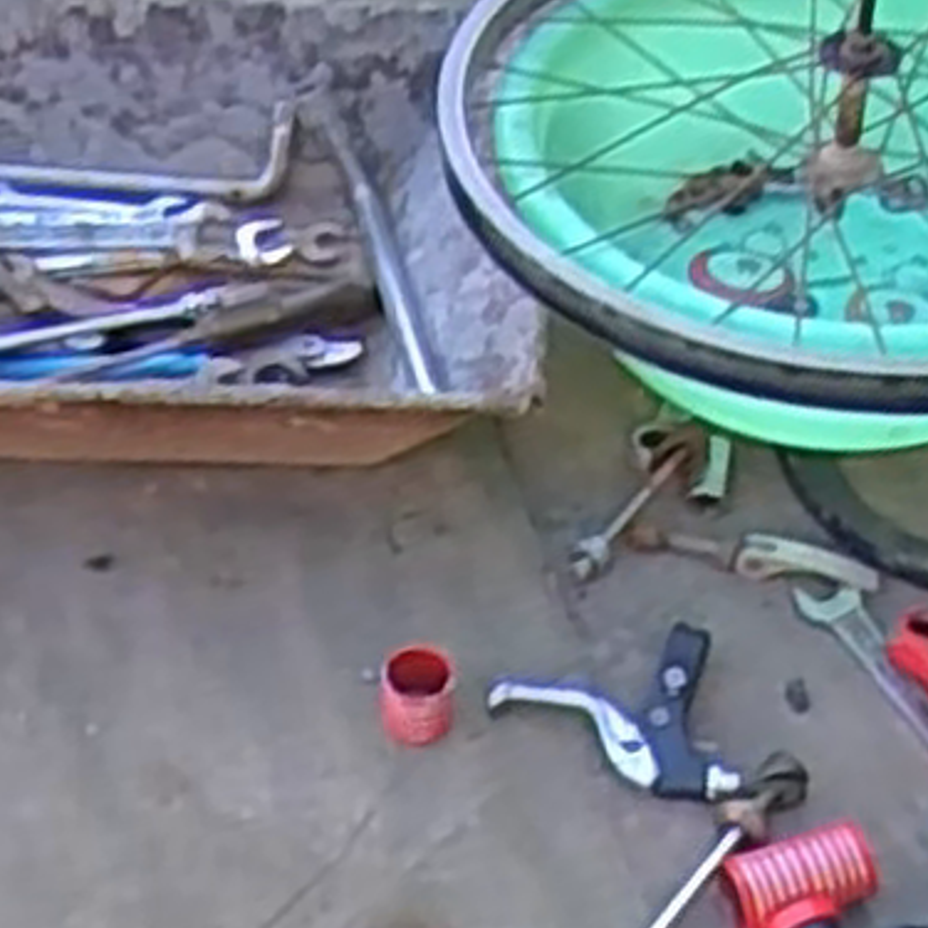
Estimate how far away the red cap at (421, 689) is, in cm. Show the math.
Edges: (416, 644), (416, 747)
Actual size ≈ 4.7 cm
Size in the image = 747 - 644 = 103 px
Focal length ≈ 1840 px
Distance = focal length · actual size / size in the image = 1840 · 4.7 / 103 = 84.0 cm
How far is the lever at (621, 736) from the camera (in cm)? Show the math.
Edges: (489, 691), (741, 787)
Actual size ≈ 12.2 cm
Size in the image = √((741 - 489)² + (787 - 691)²) = 270 px
Distance = focal length · actual size / size in the image = 1840 · 12.2 / 270 = 83.1 cm
